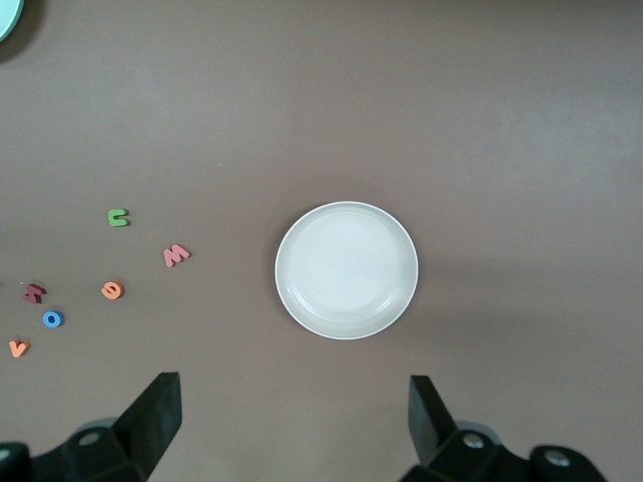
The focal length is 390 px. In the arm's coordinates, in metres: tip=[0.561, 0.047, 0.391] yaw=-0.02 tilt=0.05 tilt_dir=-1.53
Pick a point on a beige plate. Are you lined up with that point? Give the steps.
Beige plate: pixel (347, 270)
Spot straight below the gripper: (312, 240)
Offset right in the picture ≈ 0.048 m
Offset up in the picture ≈ -0.045 m
Picture right, in the arm's axes = (cos(yaw), sin(yaw)) = (cos(-0.02), sin(-0.02)) = (1.000, -0.020)
Picture up, in the arm's axes = (-sin(yaw), cos(yaw)) = (0.020, 1.000)
Move = offset right × picture right + offset up × picture up = 0.048 × (1.000, -0.020) + (-0.045) × (0.020, 1.000) = (0.047, -0.046) m
New position = tip + move = (0.561, 0.047) + (0.047, -0.046) = (0.608, 0.001) m
Distance to move = √(0.047² + (-0.046)²) = 0.066 m
Lined up (within 0.02 m)? 0.066 ≥ 0.02, so no
